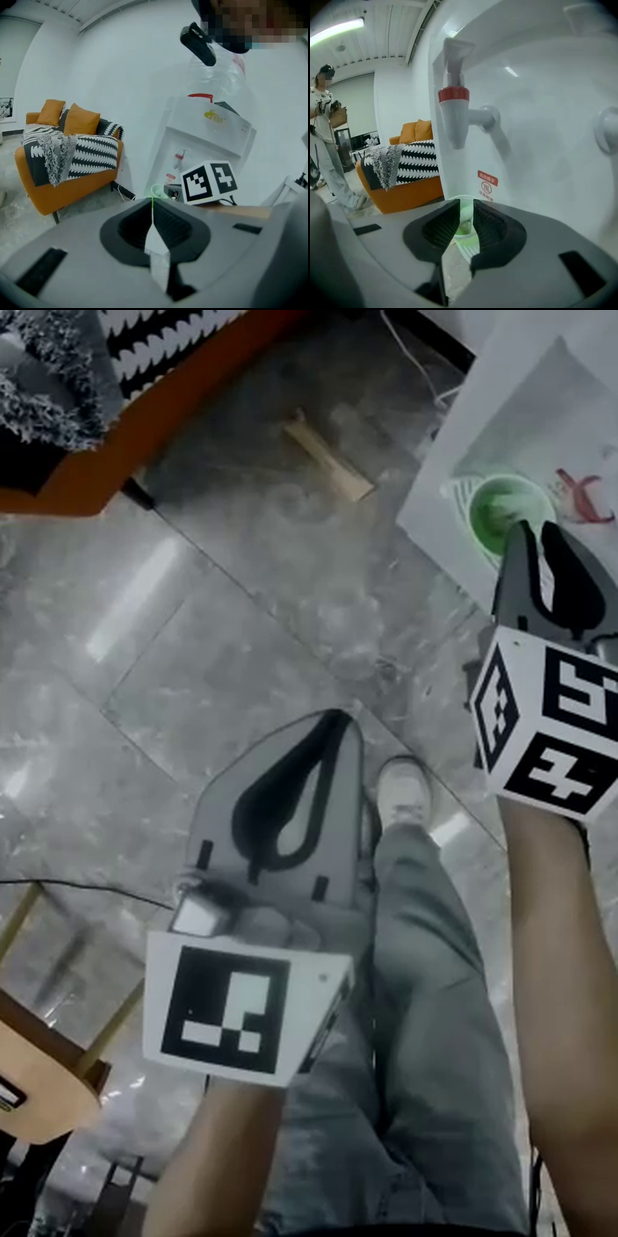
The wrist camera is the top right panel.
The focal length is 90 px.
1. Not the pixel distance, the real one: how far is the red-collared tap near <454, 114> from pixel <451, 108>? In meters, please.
0.010 m
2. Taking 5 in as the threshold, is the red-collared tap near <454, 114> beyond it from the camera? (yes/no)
no
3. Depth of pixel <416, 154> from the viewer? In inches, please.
17.3 in
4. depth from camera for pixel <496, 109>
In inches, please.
3.1 in
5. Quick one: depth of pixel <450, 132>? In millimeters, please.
66 mm
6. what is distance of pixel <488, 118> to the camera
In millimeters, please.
82 mm
